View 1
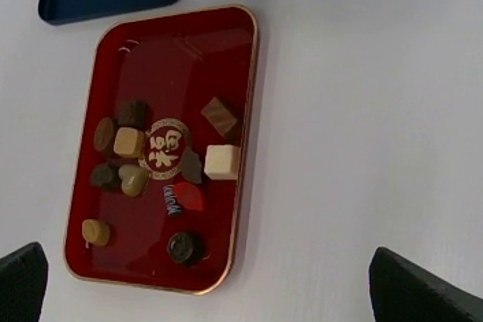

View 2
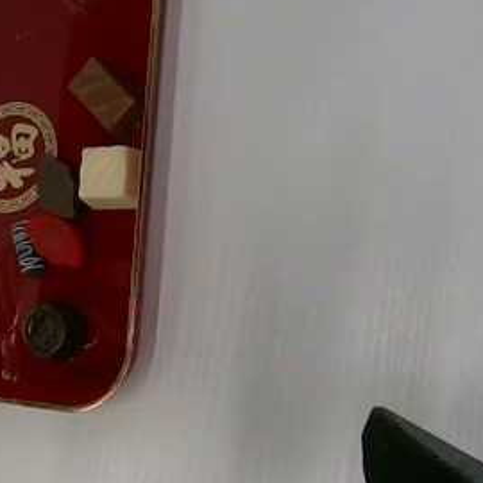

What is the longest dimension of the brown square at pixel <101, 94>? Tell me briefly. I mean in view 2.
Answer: 3.7 cm or so.
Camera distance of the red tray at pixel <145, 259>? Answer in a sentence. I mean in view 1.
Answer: Its depth is about 45.5 cm.
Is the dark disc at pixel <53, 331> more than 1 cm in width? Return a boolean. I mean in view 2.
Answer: true
